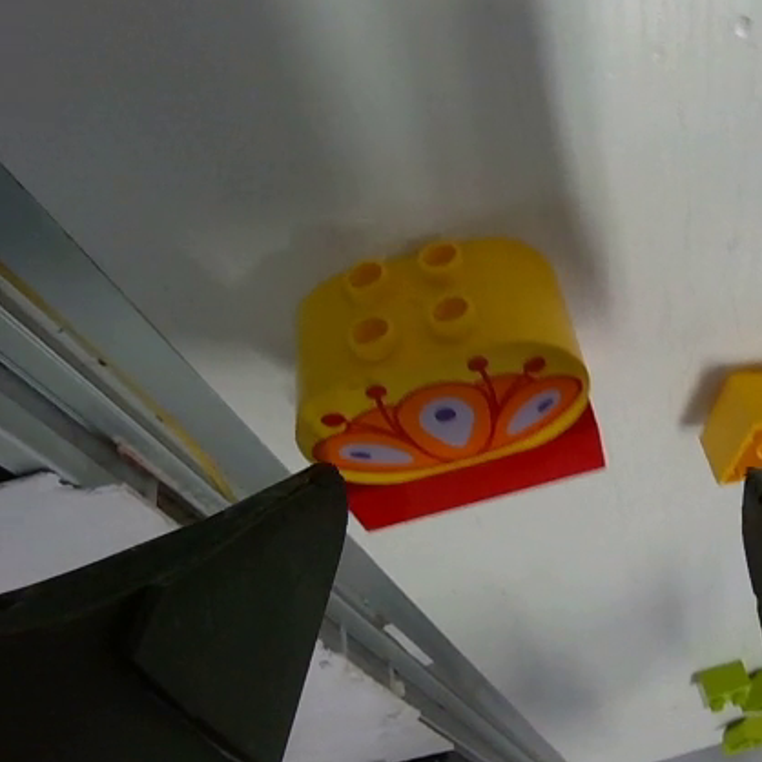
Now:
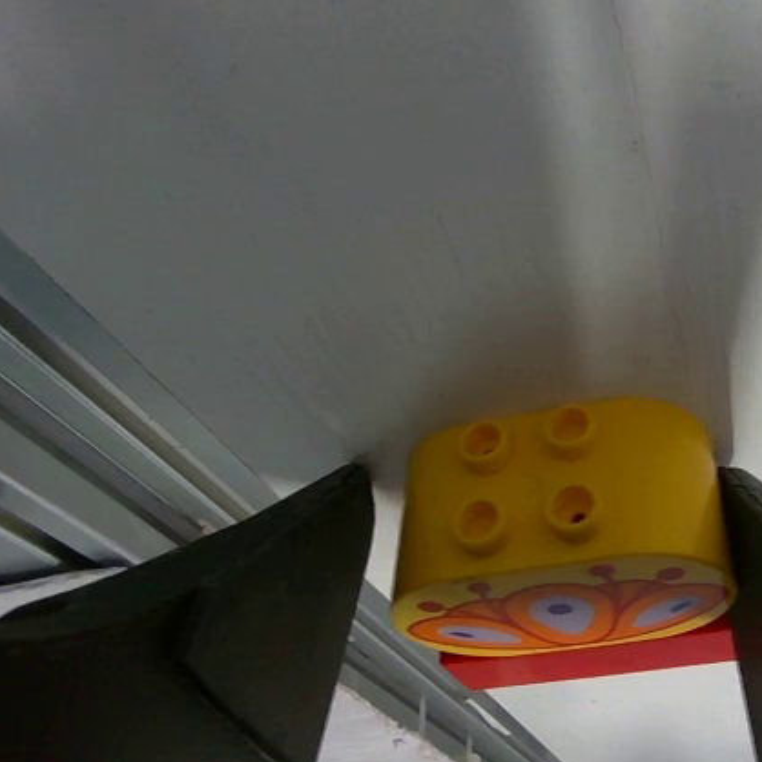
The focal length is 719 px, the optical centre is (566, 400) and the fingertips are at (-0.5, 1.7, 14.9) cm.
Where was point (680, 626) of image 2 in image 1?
[548, 429]
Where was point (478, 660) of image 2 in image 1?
[377, 489]
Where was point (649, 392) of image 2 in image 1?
[504, 235]
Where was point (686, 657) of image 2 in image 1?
[557, 470]
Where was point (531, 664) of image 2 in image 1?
[424, 490]
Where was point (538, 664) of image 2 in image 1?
[430, 489]
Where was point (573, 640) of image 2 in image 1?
[458, 455]
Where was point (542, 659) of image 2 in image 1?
[433, 482]
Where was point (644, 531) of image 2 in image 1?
[510, 324]
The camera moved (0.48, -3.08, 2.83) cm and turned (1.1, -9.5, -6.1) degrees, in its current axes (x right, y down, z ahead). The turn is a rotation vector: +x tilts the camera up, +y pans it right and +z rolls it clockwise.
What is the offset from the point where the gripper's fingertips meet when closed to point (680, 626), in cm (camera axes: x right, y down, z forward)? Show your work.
Match in image 1: (548, 429)
Lens distortion: small
Without the rotation = (548, 429) rotated by (-1.1, 9.5, 6.1) degrees = (664, 447)
Shift in y = 447 - 626 = -179 px
Pixels from centre = 447 - 400 = 47 px
Depth = (focal length * move down - pixels from centre * move ahead) / shift = (719 * (-3.08) - 47 * 2.83) / (-179) = (-2214.52 - 133.01) / (-179) = -2347.53 / (-179) = 13.1 cm
Right of the camera = (x - centre x) * depth / focal length = (680 - 566) * 13.1 / 719 = 2.1 cm
Down from the camera = (y - centre y) * depth / focal length = (626 - 400) * 13.1 / 719 = 4.1 cm
From the fingertips = (right, down, depth) - fingertips = (2.1, 4.1, 13.1) - (-0.5, 1.7, 14.9) = (2.6, 2.4, -1.8) cm
If I closed now, would that point be between the fingertips? maybe
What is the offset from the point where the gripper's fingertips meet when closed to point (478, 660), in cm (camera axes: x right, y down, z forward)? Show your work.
Match in image 1: (377, 489)
Lens distortion: small
Without the rotation = (377, 489) rotated by (-1.1, 9.5, 6.1) degrees = (491, 486)
Shift in y = 486 - 660 = -174 px
Pixels from centre = 486 - 400 = 86 px
Depth = (focal length * move down - pixels from centre * move ahead) / shift = (719 * (-3.08) - 86 * 2.83) / (-174) = (-2214.52 - 243.38) / (-174) = -2457.9 / (-174) = 14.1 cm
Right of the camera = (x - centre x) * depth / focal length = (478 - 566) * 14.1 / 719 = -1.7 cm
Down from the camera = (y - centre y) * depth / focal length = (660 - 400) * 14.1 / 719 = 5.1 cm
From the fingertips = (right, down, depth) - fingertips = (-1.7, 5.1, 14.1) - (-0.5, 1.7, 14.9) = (-1.2, 3.4, -0.8) cm
If I closed now, would that point be between the fingertips? maybe
